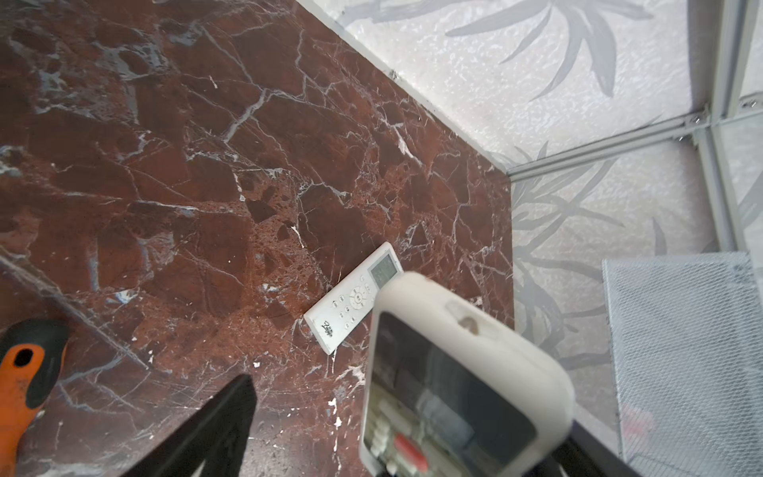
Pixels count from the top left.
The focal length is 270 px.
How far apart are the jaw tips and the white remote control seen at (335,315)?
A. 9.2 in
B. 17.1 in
A
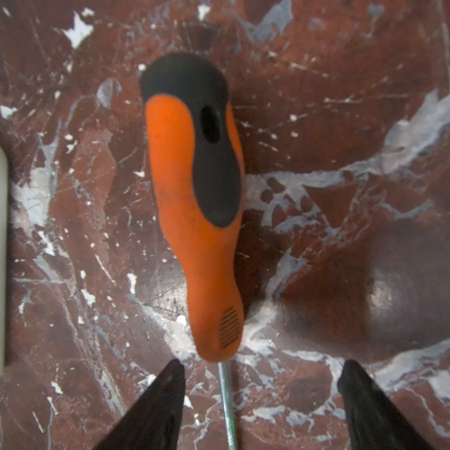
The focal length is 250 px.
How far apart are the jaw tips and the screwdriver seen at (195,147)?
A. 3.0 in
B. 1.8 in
A
